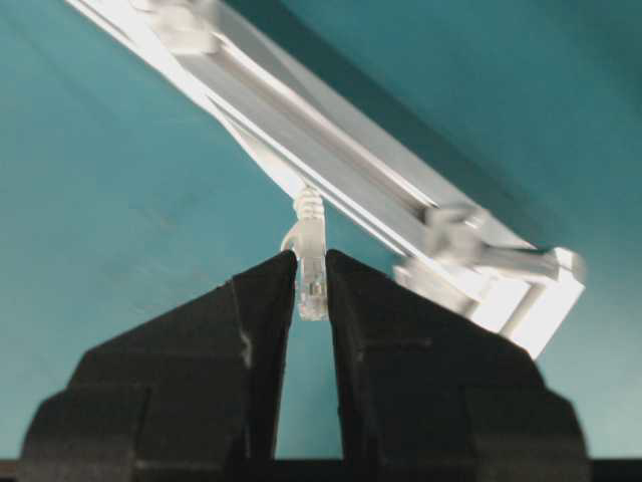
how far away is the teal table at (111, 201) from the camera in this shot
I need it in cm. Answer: 25.1 cm.
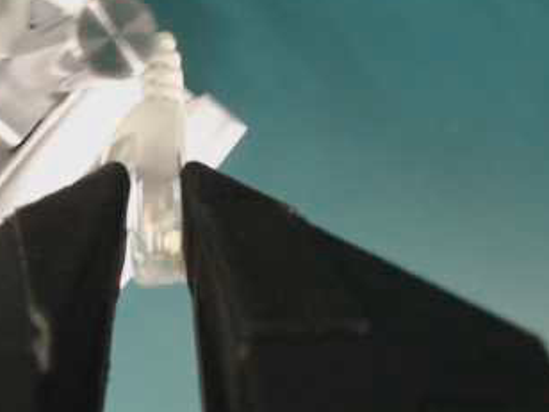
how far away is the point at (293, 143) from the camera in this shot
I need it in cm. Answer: 24.6 cm.
